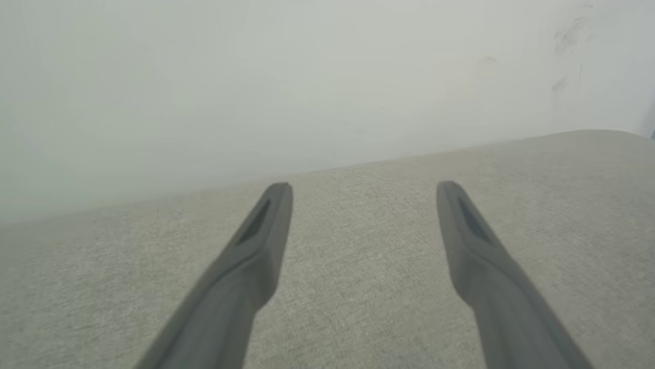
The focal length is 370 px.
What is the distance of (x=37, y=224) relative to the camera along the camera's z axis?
0.957 ft

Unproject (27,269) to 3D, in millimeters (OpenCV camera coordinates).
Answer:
(-178, 50, 240)

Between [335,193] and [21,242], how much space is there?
0.710 feet

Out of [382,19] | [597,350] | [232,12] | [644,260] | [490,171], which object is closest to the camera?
[597,350]

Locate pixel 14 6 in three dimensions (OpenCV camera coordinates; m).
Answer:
(-0.269, -0.153, 0.333)

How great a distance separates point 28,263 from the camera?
0.806 ft

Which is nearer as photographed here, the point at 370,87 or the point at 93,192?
the point at 93,192

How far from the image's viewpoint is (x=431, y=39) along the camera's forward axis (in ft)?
1.617

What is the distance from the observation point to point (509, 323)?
0.206ft

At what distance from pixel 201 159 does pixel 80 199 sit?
0.130 m

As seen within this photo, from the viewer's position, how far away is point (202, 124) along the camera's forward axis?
0.438 metres

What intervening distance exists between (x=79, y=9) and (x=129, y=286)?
275mm

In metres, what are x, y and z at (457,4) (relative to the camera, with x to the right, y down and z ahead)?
(0.179, -0.252, 0.480)

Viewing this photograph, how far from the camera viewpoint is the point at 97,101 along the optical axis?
15.42 inches

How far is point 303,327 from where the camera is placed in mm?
191

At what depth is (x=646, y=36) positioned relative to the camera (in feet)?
2.131

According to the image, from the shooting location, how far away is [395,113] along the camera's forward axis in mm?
528

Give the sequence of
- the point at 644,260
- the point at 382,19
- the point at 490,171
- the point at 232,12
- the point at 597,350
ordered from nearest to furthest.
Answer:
the point at 597,350
the point at 644,260
the point at 490,171
the point at 232,12
the point at 382,19

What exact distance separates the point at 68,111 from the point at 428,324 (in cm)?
39.1

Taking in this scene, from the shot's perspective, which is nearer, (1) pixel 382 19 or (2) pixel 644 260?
(2) pixel 644 260

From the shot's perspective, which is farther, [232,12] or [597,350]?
[232,12]

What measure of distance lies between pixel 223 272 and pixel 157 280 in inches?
6.72

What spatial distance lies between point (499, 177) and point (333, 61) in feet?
0.814
